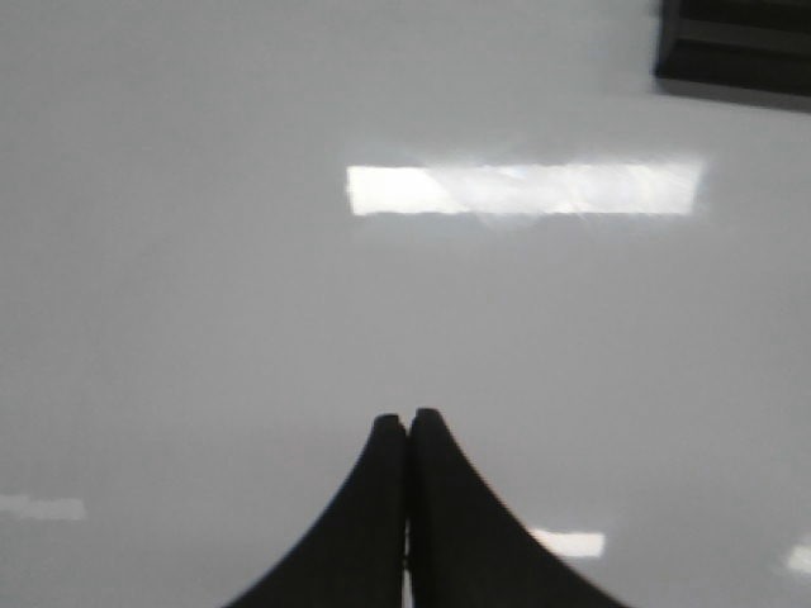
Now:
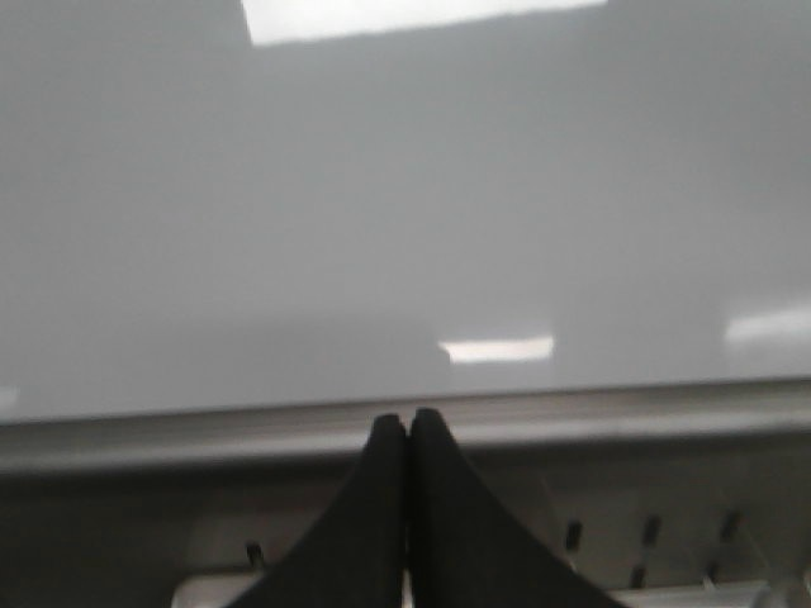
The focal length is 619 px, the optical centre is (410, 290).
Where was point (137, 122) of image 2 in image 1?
hidden
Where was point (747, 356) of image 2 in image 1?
out of view
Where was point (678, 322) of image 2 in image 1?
out of view
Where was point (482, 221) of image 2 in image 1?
out of view
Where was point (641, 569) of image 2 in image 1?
out of view
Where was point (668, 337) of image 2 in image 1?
out of view
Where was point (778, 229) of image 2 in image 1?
out of view
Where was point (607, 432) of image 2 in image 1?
out of view
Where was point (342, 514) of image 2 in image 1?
on the gripper
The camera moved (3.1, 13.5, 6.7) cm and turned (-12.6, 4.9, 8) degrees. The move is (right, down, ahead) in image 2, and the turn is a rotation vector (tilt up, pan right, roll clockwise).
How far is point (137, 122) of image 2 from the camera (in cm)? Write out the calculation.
Same point in image 1: hidden, so can't triangulate
Depth ≈ 22.9 cm
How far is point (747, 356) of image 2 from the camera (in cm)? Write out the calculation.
Same point in image 1: out of view, so can't triangulate
Depth ≈ 22.5 cm
